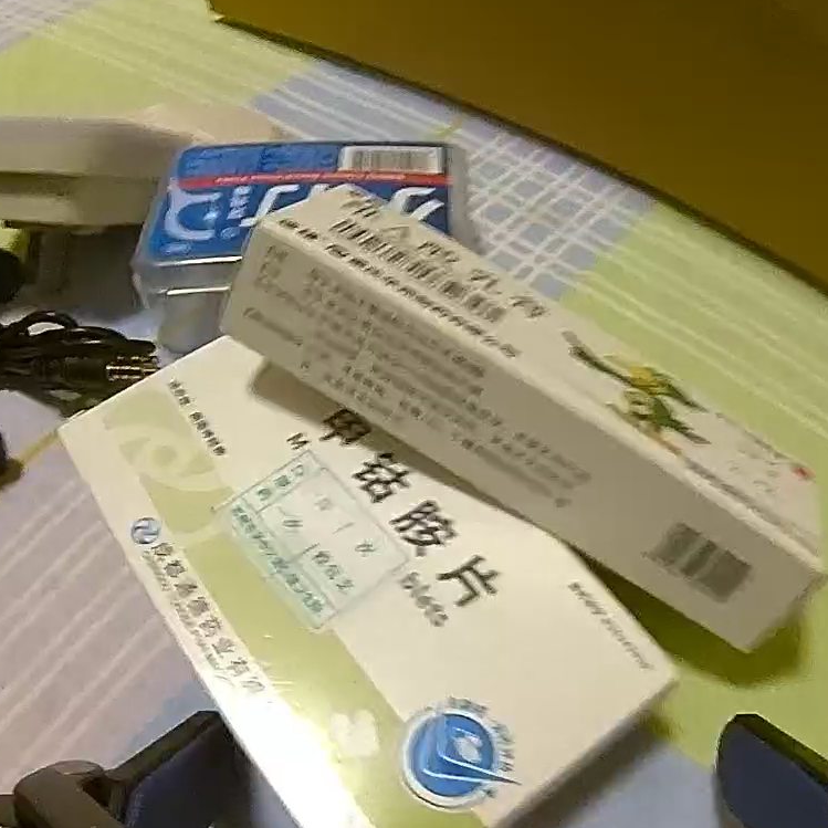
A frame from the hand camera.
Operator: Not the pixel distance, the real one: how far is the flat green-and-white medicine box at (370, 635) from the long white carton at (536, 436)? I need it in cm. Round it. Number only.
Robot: 5
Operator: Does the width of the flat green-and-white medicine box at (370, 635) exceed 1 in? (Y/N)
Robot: Y
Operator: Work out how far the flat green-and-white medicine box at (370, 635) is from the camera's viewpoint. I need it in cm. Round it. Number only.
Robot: 15
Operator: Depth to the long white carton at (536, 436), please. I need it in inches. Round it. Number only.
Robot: 6
